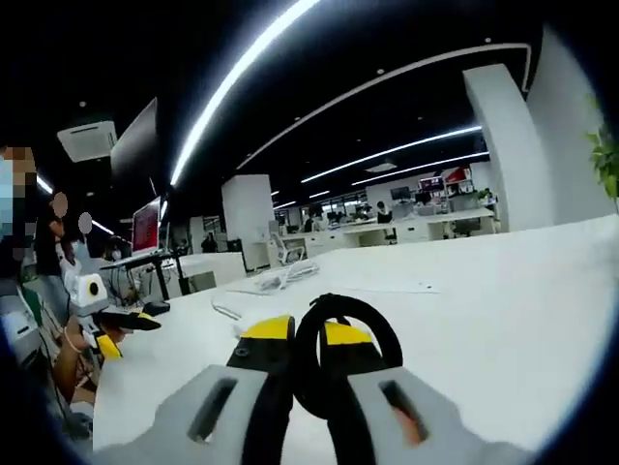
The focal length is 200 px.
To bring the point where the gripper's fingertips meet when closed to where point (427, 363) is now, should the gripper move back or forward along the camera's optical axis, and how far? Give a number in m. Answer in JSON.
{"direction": "forward", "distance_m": 0.030}

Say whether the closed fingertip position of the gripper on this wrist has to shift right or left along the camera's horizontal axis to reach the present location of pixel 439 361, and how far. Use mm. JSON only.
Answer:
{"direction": "right", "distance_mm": 131}

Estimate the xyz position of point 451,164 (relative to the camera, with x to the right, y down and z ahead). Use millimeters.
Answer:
(3753, -1774, 4196)

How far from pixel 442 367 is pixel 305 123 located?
12.816 ft

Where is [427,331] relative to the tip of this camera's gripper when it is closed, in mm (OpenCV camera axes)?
(149, 81, 91)

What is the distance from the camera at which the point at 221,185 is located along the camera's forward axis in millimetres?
5255

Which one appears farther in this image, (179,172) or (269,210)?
(269,210)

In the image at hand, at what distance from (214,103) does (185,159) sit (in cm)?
178.2

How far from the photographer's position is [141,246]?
770mm

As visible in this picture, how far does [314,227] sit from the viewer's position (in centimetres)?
445.0

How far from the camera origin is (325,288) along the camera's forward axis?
524 mm

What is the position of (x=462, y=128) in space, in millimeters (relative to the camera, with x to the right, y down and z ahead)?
(3201, -2143, 2915)

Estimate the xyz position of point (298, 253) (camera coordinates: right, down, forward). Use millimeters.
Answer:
(-175, 369, 3450)

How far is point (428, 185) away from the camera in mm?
4437

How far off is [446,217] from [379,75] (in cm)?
206.1

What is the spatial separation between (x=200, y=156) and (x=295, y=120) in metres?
2.197

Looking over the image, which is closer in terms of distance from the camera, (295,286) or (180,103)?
(295,286)

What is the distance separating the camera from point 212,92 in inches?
77.48

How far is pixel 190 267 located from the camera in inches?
72.50

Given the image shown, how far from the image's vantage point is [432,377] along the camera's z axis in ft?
0.444

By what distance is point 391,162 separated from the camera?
4.670 m

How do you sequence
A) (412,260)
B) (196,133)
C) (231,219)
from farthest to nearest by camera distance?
(231,219)
(196,133)
(412,260)

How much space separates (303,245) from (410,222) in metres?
1.898

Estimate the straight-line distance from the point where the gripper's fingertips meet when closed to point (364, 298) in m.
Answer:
0.303

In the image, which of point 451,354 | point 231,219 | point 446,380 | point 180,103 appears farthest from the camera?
point 231,219

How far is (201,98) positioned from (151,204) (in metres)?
2.166

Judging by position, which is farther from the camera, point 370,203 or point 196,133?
point 370,203
